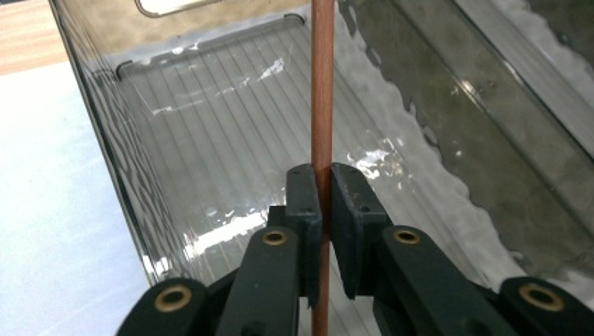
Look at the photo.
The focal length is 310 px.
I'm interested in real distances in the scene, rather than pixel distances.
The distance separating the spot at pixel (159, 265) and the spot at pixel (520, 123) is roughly 17.6 centimetres.
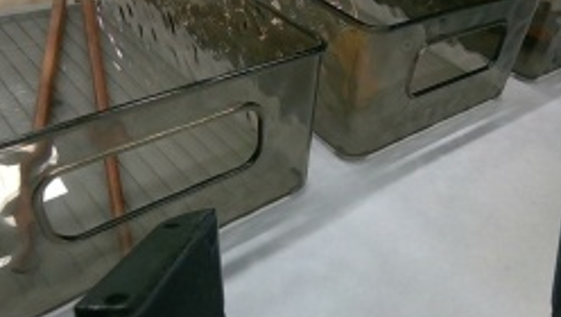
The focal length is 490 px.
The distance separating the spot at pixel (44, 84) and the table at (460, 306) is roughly 24.8 centimetres.
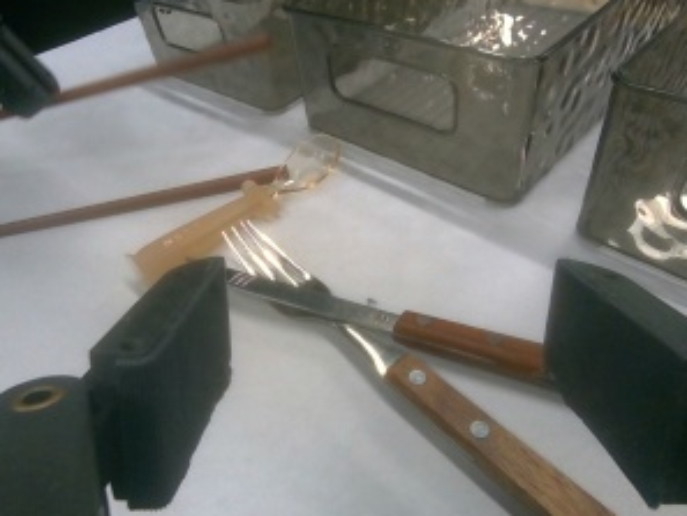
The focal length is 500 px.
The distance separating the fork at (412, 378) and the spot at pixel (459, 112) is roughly 12.8 centimetres.
